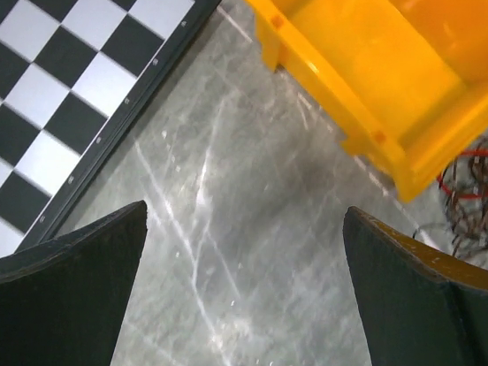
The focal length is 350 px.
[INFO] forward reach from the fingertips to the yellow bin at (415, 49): 0.17 metres.
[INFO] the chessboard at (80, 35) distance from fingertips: 0.20 metres.
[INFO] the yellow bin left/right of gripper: Right.
